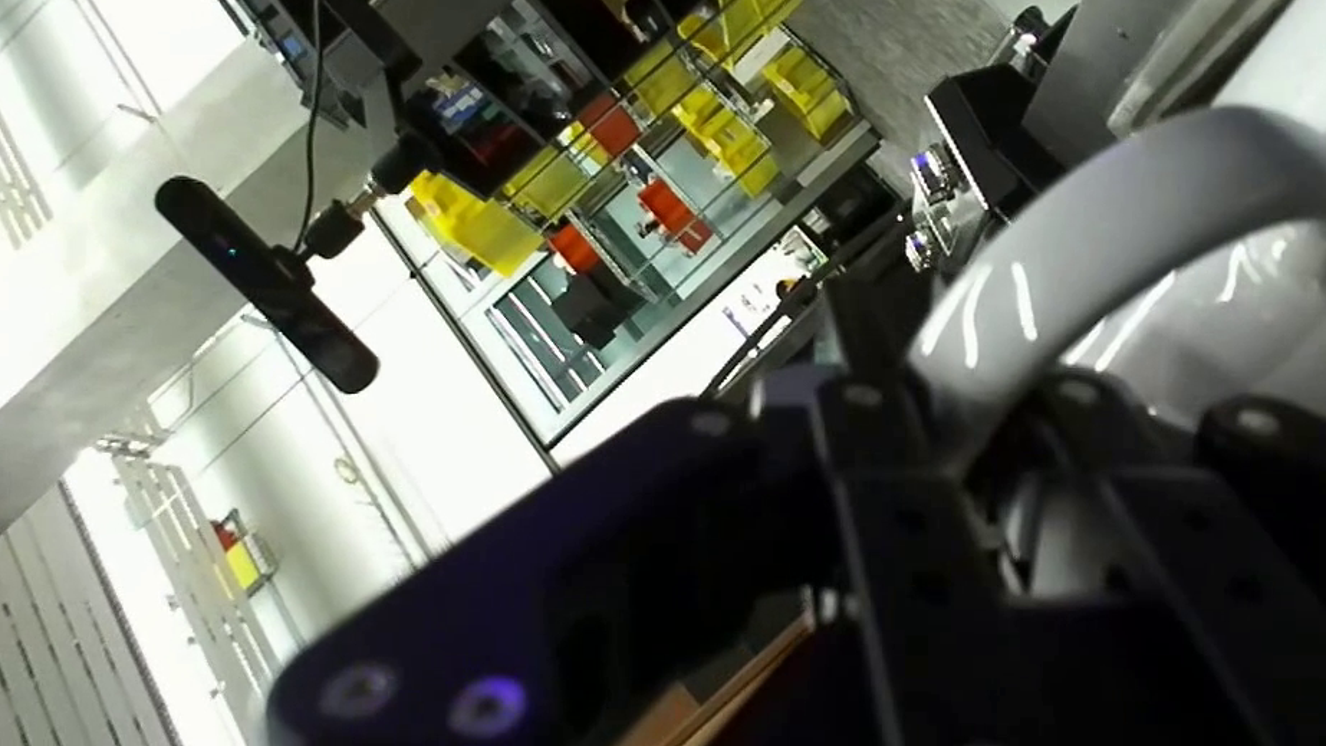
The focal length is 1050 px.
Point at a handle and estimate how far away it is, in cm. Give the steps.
Location: (1221, 174)
Opposite edges: (920, 377), (1316, 132)
Apparent span = √((1316 - 920)² + (377 - 132)²) = 466 px
Actual span ≈ 5.3 cm
Depth = focal length · actual span / apparent span = 1050 · 5.3 / 466 = 11.9 cm
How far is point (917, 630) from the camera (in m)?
0.081
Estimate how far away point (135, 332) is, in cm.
429.9
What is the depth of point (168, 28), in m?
5.907
